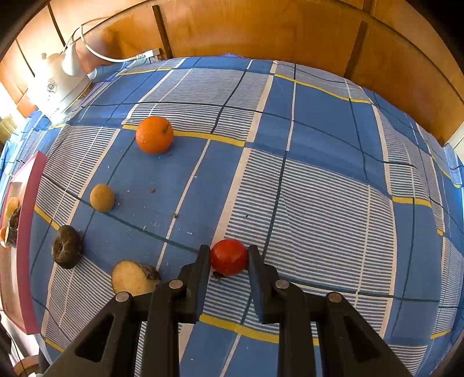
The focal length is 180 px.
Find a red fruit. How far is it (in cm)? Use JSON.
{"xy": [229, 257], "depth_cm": 11.0}
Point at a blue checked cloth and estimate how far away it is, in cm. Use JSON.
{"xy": [319, 188], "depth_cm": 14.6}
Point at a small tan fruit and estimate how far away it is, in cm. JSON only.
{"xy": [102, 197], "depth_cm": 13.6}
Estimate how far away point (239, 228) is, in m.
0.137
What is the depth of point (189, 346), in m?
0.101
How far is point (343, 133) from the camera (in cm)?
17.0
